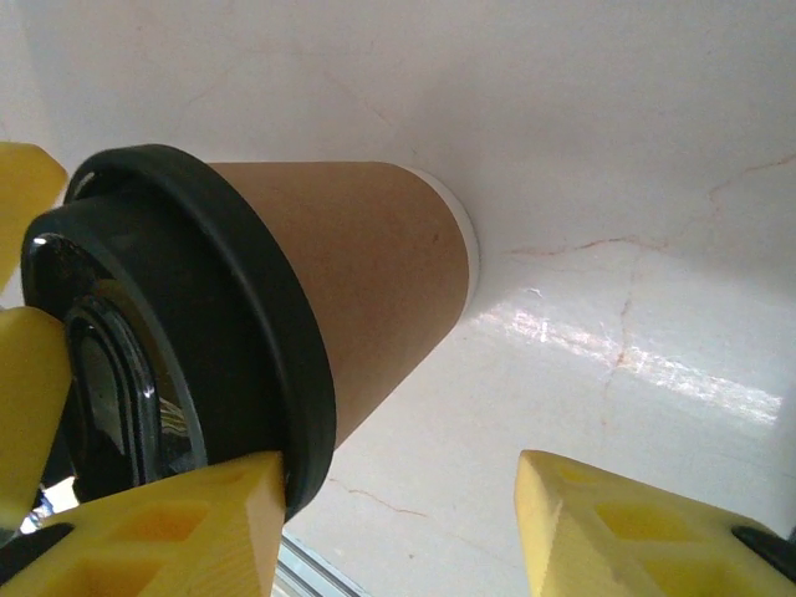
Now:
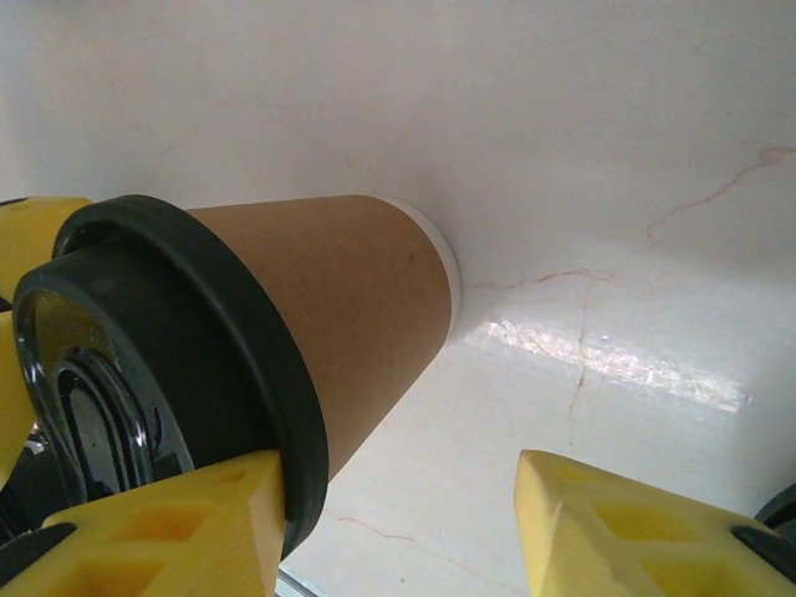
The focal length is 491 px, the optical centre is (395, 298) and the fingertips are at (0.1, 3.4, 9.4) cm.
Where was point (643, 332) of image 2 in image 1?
[693, 307]
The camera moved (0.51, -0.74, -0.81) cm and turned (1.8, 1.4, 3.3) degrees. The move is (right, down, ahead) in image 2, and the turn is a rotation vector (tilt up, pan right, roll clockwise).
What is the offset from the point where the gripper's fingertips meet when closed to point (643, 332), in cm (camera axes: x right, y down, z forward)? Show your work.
Match in image 1: (693, 307)
Lens distortion: small
Corrected for the turn = (693, 307) rotated by (-1.8, -1.4, -3.3) degrees = (677, 306)
Parallax in x = 677 - 643 = 34 px
Pixels from centre = 677 - 395 = 282 px
Depth = (focal length * move right - pixels from centre * move ahead) / parallax = (491 * 0.51 - 282 * (-0.81)) / 34 = (250.41 - (-228.42)) / 34 = 478.83 / 34 = 14.1 cm
Right of the camera = (x - centre x) * depth / focal length = (643 - 395) * 14.1 / 491 = 7.1 cm
Down from the camera = (y - centre y) * depth / focal length = (332 - 298) * 14.1 / 491 = 1.0 cm
Offset = (right, down, depth) - fingertips = (7.1, 1.0, 14.1) - (0.1, 3.4, 9.4) = (7.0, -2.4, 4.7) cm
Between the fingers? no
